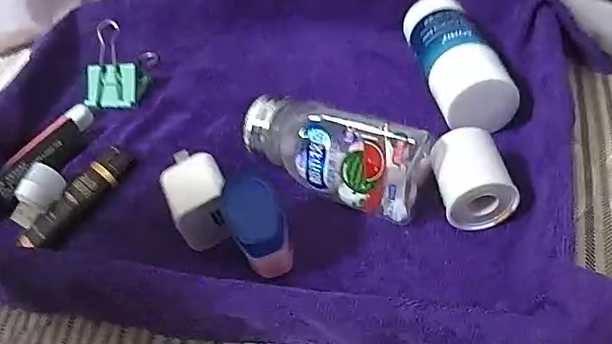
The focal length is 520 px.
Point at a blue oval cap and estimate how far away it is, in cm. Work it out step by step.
Position in the image: (252, 209)
Endpoints: (228, 227), (278, 202)
Span in pixels = sqrt((278 - 228)**2 + (227 - 202)**2) = 56 px
Actual span ~ 2.1 cm
Distance = focal length * actual span / span in pixels = 520 * 2.1 / 56 = 19.5 cm
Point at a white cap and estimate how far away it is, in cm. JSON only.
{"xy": [480, 194], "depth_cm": 18.9}
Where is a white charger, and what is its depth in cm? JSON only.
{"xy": [191, 187], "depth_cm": 20.5}
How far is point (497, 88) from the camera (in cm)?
21.0
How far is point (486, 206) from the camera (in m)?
0.199
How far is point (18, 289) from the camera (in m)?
0.204
